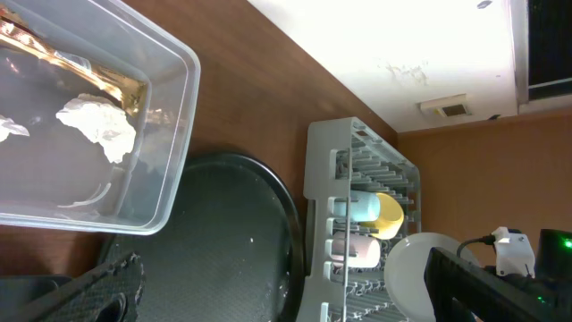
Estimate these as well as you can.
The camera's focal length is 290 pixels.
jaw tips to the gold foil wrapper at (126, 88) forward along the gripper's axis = 10 inches
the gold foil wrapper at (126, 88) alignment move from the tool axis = Left by 7 inches, up by 0 inches
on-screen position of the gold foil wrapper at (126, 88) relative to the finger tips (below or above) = Above
